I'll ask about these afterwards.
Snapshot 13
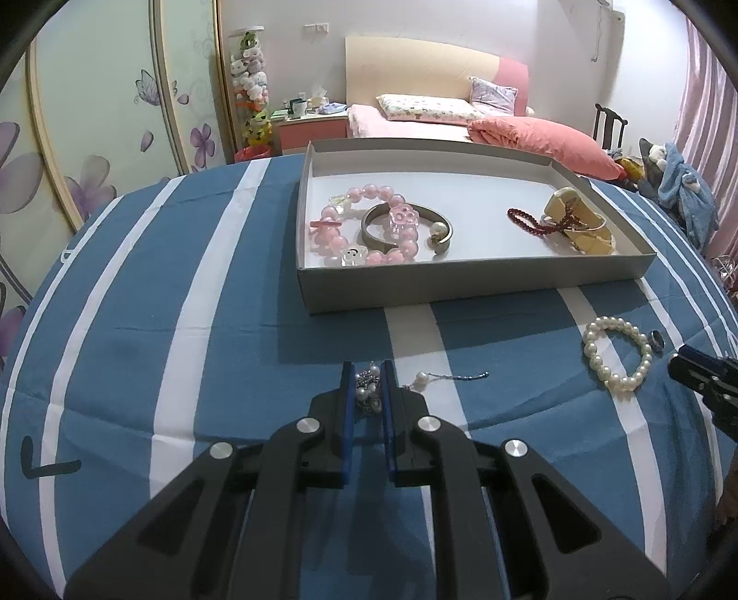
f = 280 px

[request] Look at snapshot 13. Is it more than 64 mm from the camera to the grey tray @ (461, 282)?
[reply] Yes
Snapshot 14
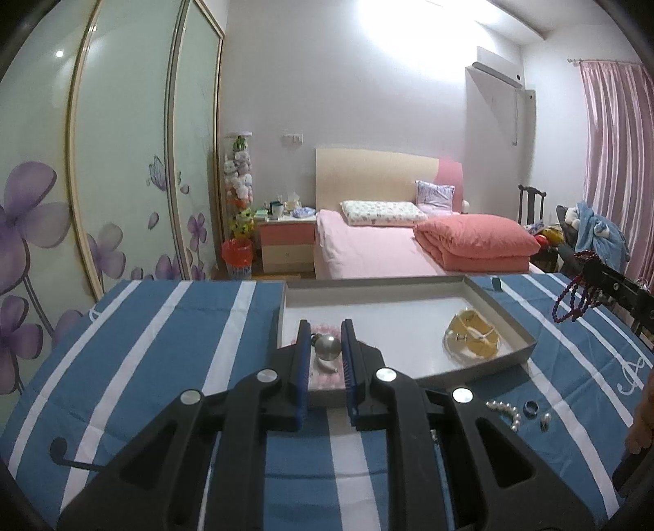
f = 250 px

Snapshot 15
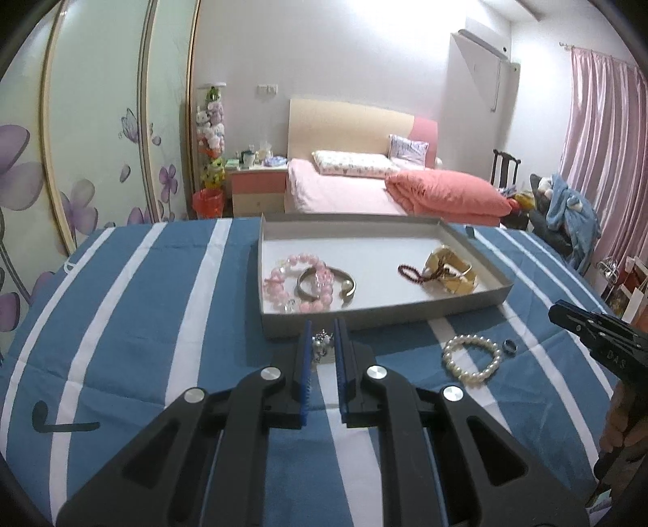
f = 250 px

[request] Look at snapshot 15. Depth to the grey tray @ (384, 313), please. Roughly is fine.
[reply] 230 mm
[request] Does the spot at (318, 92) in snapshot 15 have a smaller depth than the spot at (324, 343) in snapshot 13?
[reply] No
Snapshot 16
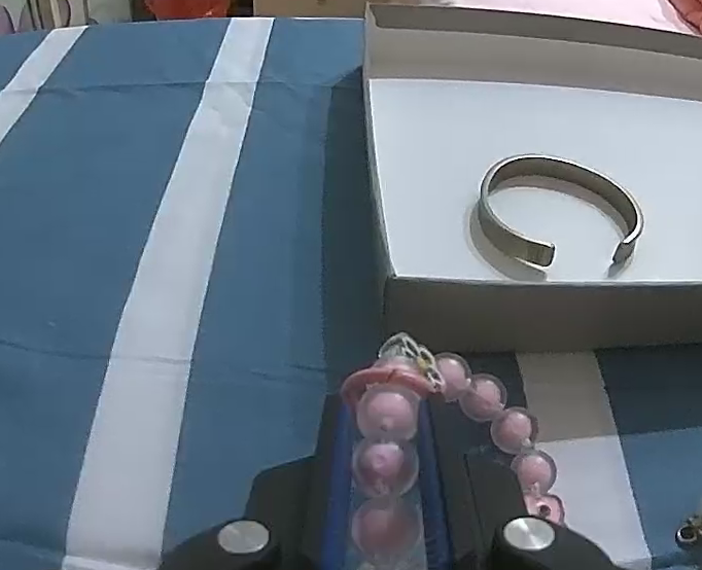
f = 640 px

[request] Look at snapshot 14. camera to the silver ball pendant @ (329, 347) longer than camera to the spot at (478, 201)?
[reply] No
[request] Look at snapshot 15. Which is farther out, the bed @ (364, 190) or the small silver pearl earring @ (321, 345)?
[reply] The bed
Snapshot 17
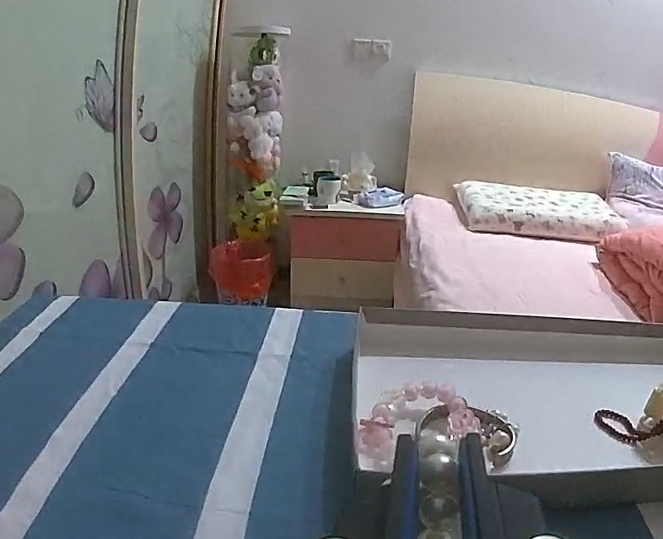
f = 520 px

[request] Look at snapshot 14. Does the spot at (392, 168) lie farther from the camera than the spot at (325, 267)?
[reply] Yes
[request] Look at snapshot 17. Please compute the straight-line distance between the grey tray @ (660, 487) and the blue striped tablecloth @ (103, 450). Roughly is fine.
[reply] 363 mm
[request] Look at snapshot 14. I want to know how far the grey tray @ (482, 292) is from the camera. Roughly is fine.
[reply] 367 mm
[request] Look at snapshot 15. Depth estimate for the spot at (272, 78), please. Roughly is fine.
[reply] 1643 mm
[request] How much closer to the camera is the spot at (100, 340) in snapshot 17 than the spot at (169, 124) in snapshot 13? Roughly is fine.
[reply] 449 mm
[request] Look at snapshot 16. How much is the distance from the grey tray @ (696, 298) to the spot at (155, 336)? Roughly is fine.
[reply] 176 mm
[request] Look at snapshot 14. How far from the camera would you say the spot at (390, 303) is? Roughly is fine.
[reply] 391 mm
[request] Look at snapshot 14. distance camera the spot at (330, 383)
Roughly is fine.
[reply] 239 mm
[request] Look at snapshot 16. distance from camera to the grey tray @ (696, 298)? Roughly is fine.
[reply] 180 mm
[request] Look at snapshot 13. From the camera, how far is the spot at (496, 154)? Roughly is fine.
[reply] 294 mm
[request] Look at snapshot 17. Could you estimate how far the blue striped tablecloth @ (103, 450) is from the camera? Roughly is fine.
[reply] 312 mm
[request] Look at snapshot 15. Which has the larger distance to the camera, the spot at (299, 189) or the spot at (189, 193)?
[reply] The spot at (189, 193)
